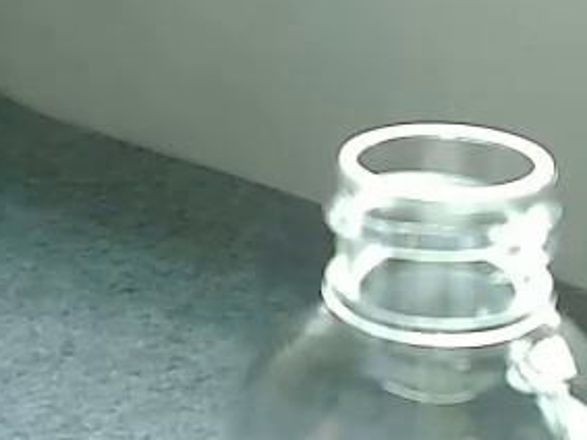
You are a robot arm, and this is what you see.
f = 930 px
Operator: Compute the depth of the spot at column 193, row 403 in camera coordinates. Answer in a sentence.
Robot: The photo places the spot at column 193, row 403 at a depth of 0.387 metres.
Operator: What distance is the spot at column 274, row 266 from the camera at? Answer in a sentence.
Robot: Relative to the camera, the spot at column 274, row 266 sits at a depth of 0.513 metres.
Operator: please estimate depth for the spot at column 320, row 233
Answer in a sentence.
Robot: The range from the camera to the spot at column 320, row 233 is 0.559 metres.
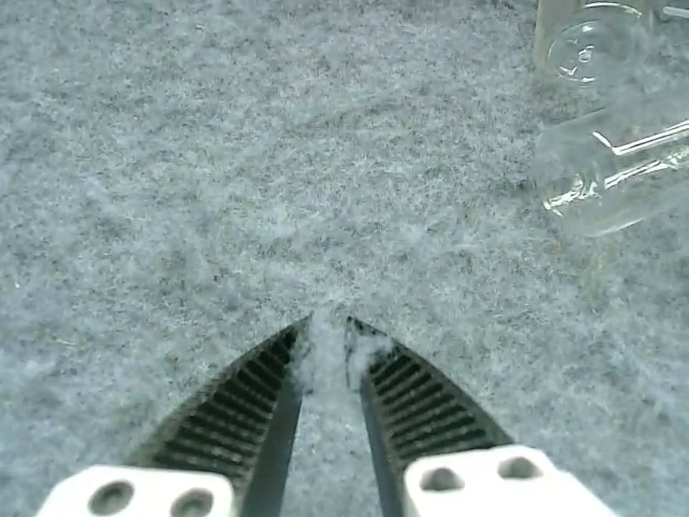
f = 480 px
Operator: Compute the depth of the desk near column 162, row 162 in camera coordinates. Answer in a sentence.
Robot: The photo places the desk near column 162, row 162 at a depth of 0.181 metres.
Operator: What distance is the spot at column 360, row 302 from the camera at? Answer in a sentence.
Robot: Relative to the camera, the spot at column 360, row 302 sits at a depth of 0.170 metres.
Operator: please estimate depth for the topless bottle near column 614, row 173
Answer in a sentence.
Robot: The range from the camera to the topless bottle near column 614, row 173 is 0.199 metres.
